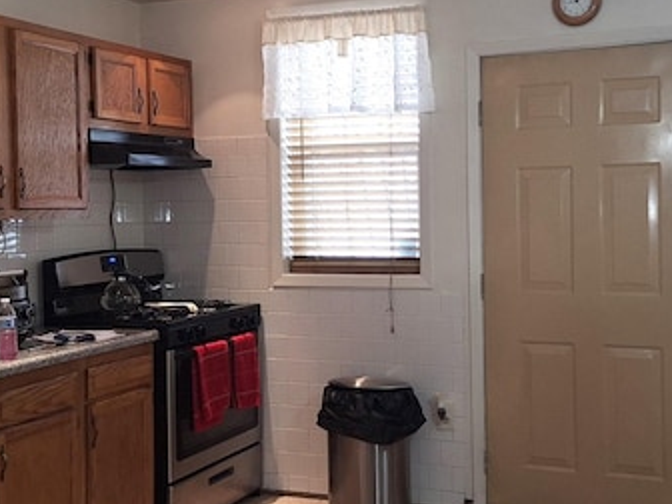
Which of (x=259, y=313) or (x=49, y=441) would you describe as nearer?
(x=49, y=441)

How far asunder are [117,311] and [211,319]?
42 cm

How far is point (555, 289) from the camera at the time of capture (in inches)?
158

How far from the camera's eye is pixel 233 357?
4.27m

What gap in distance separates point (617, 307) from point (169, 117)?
2.32 meters

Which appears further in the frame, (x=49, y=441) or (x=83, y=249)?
(x=83, y=249)

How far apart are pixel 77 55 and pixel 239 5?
969 millimetres

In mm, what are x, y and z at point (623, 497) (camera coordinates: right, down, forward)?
(1240, 1057, 3923)

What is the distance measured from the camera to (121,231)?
15.5 ft

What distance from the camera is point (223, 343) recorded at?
423 centimetres

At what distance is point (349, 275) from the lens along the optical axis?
441cm

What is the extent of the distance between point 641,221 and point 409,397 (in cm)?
128

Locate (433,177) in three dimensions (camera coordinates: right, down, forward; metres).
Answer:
(0.45, -0.35, 4.22)

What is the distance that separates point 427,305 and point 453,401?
456 millimetres

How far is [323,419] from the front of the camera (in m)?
4.23

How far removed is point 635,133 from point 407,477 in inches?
71.7

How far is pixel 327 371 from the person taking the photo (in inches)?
176

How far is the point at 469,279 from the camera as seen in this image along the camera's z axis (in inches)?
164

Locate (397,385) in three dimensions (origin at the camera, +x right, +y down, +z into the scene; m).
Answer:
(0.28, 0.61, 4.19)

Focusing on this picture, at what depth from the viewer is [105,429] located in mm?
3655

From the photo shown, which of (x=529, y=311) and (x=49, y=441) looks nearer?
(x=49, y=441)
